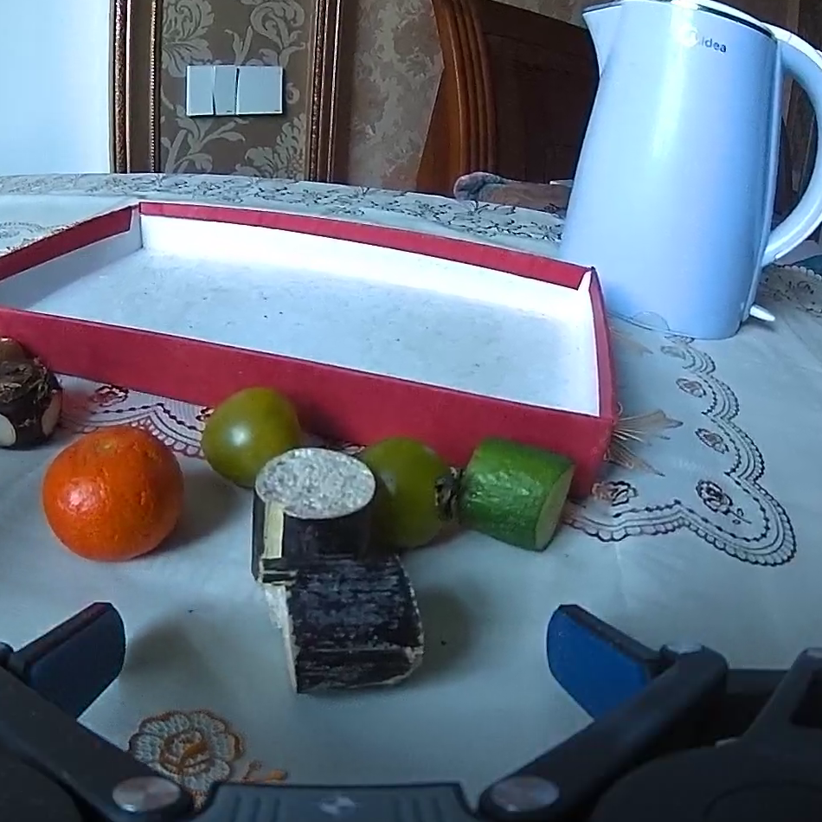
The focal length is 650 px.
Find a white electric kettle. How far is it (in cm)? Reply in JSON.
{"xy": [680, 182], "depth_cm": 34.8}
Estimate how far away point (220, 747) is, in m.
0.136
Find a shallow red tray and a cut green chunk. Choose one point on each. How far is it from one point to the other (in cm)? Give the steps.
Shallow red tray: at (321, 376), depth ≈ 23.0 cm
Cut green chunk: at (516, 493), depth ≈ 18.7 cm
Difference in the image plane ≈ 7.1 cm
Depth difference = 23.0 − 18.7 = 4.3 cm
Distance = √(difference in the image plane² + depth difference²) = √(7.1² + 4.3²) = 8.3 cm
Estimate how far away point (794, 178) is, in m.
2.043
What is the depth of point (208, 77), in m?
0.941
